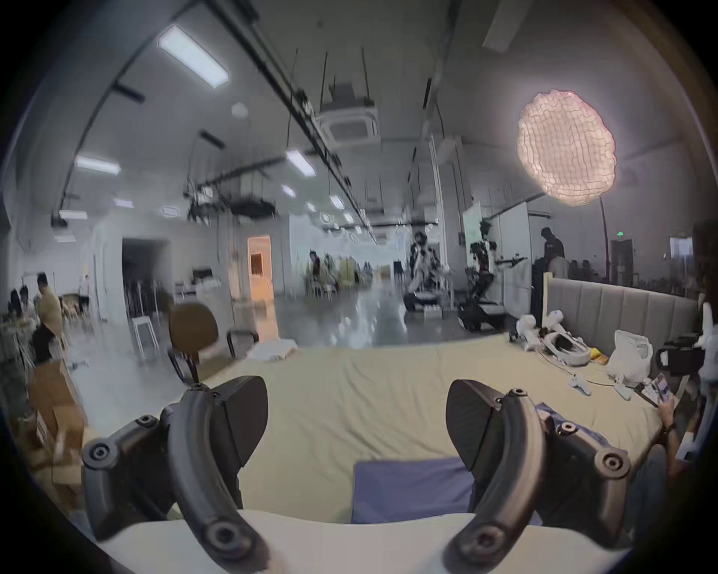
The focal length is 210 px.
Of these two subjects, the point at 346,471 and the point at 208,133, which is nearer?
the point at 346,471

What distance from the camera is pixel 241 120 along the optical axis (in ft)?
12.736

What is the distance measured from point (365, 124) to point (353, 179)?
530.0 centimetres

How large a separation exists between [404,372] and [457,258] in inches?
220.81

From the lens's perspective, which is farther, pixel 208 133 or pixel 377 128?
pixel 208 133

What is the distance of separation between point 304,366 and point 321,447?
0.575 meters

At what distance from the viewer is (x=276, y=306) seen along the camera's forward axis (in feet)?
18.918

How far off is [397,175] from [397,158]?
2.688ft

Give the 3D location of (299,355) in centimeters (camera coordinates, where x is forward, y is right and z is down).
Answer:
(114.0, -34.2, 38.9)

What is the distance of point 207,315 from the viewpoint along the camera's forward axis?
51.47 inches

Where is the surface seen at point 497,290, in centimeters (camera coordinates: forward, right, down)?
(353.5, 265.3, 6.0)

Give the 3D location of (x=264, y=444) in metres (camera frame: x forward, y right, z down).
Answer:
(0.457, -0.272, 0.449)

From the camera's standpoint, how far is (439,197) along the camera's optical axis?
574.6 centimetres

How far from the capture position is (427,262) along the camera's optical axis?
4.249m

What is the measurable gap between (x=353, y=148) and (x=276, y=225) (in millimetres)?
3834

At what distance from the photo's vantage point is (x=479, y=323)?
259.9 cm

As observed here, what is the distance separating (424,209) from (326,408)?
772.3 centimetres

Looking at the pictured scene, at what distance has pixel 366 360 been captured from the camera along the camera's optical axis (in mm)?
1054

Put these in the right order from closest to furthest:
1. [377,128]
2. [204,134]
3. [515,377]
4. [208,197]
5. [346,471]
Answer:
1. [346,471]
2. [515,377]
3. [377,128]
4. [204,134]
5. [208,197]

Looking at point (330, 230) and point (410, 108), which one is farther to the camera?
point (330, 230)

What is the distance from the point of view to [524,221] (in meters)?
2.304

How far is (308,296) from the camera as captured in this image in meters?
6.855

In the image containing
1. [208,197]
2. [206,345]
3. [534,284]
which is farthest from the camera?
[208,197]
